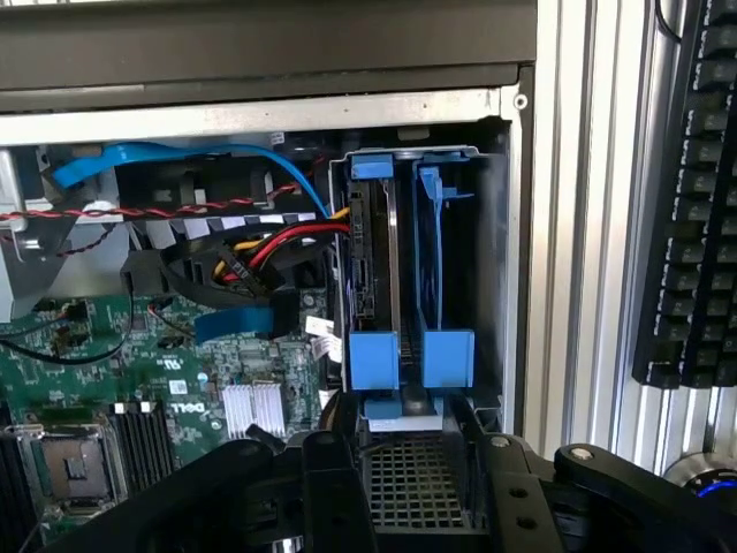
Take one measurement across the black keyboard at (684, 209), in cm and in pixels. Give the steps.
Real size ≈ 25.3 cm
Edges: (684, 30), (684, 385)
Size in pixels = 385 − 30 = 355 px
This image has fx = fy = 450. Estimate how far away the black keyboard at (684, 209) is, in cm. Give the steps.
Depth = focal length × real size / size in pixels = 450 × 25.3 / 355 = 32.1 cm
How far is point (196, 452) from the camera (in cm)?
37.0
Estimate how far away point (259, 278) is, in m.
0.156
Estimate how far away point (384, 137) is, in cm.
18.3
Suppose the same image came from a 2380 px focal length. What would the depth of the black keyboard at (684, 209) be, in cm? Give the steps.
Depth = focal length × real size / size in pixels = 2380 × 25.3 / 355 = 169.6 cm
